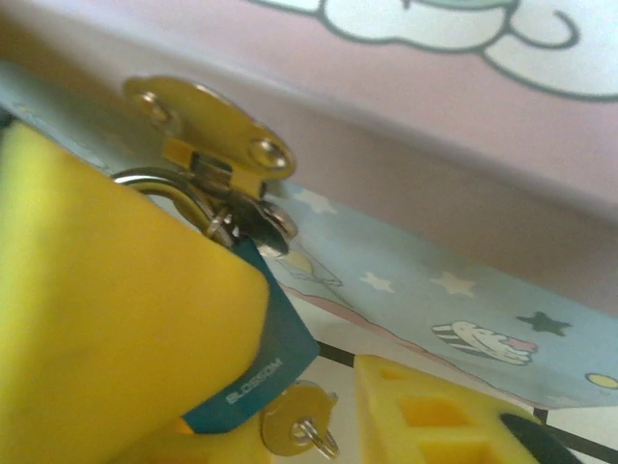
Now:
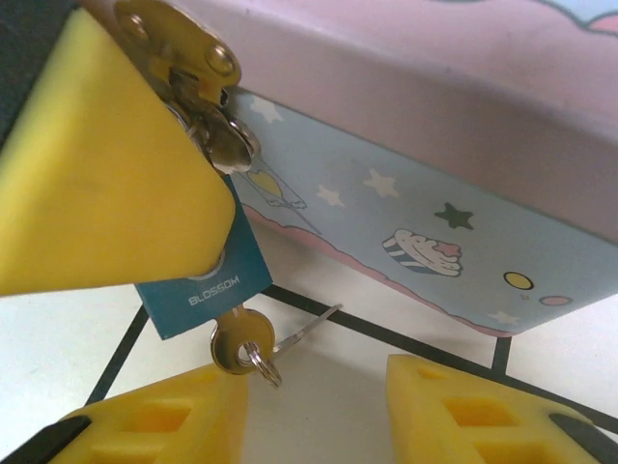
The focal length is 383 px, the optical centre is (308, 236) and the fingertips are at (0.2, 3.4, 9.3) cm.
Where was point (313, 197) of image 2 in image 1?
[354, 280]
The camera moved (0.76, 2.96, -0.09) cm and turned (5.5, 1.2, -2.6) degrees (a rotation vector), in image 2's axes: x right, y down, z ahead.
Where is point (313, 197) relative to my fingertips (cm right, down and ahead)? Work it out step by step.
Same point in image 1: (354, 280)
Lens distortion: small
Corrected for the turn = (354, 280) rotated by (-5.5, -1.2, 2.6) degrees = (344, 320)
Disparity in y = 320 - 197 = 123 px
Pixels from centre = 320 - 236 = 84 px
Depth = (focal length * move down - pixels from centre * move ahead) / disparity = (383 * 2.96 - 84 * (-0.09)) / 123 = (1133.68 - (-7.56)) / 123 = 1141.24 / 123 = 9.3 cm
Right of the camera = (x - centre x) * depth / focal length = (313 - 308) * 9.3 / 383 = 0.1 cm
Down from the camera = (y - centre y) * depth / focal length = (197 - 236) * 9.3 / 383 = -0.9 cm
Offset = (right, down, depth) - fingertips = (0.1, -0.9, 9.3) - (0.2, 3.4, 9.3) = (-0.1, -4.3, 0.0) cm
Between the fingers? no
